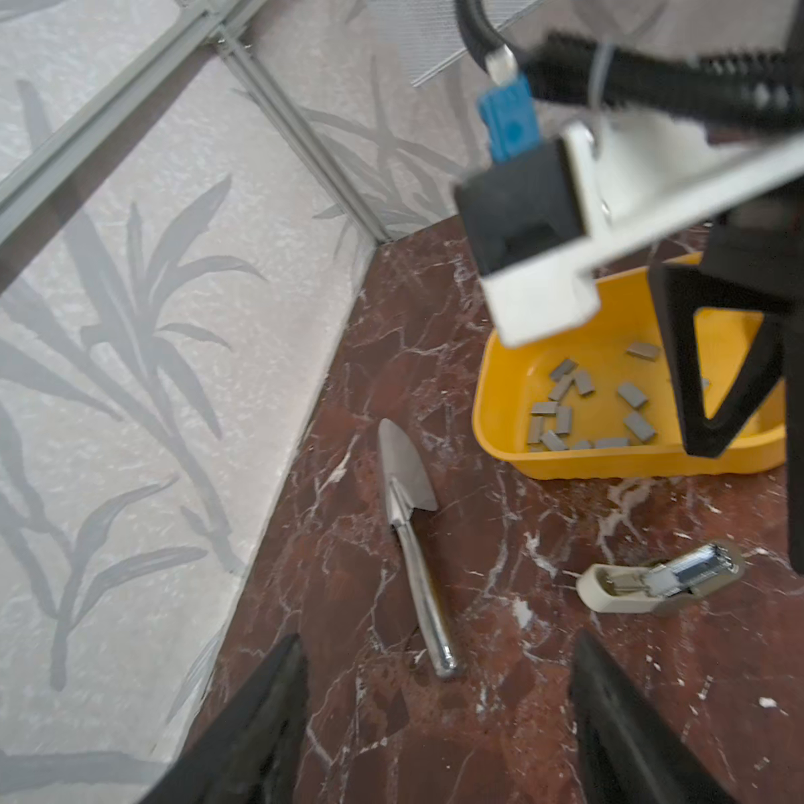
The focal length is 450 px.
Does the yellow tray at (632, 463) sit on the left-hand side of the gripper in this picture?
no
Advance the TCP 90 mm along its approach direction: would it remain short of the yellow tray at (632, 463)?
yes
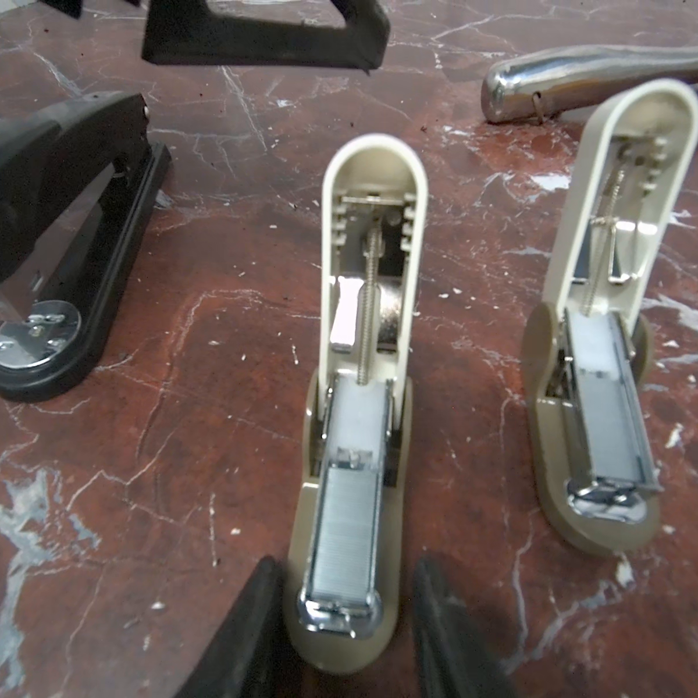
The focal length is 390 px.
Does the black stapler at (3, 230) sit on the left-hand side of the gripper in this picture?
yes
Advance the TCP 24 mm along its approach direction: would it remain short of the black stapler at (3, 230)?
yes
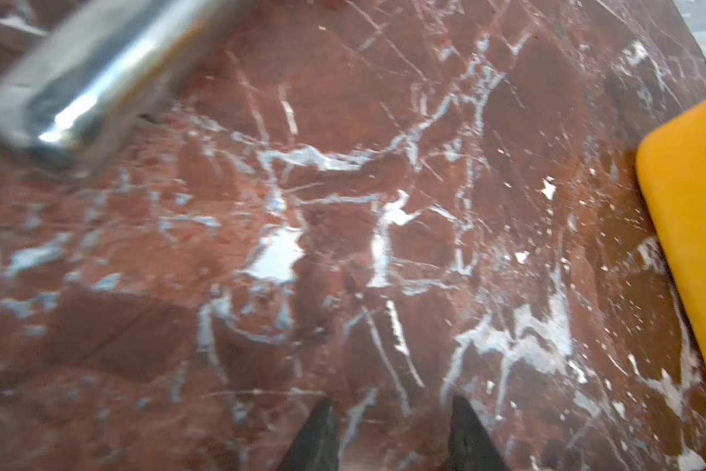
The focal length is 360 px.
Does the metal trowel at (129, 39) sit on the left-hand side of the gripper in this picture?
yes
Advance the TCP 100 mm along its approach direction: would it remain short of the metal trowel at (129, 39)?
no
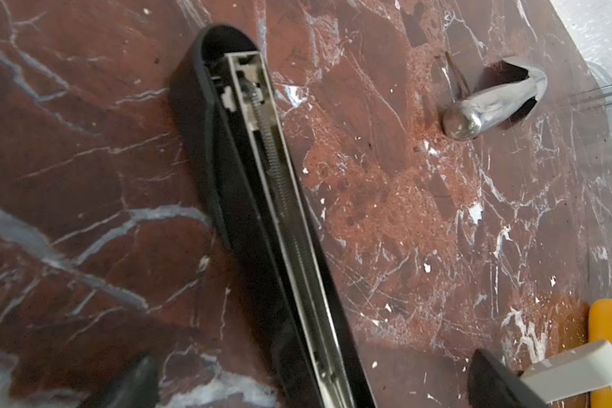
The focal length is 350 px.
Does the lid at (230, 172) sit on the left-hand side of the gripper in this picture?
yes
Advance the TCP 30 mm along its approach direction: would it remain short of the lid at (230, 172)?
yes
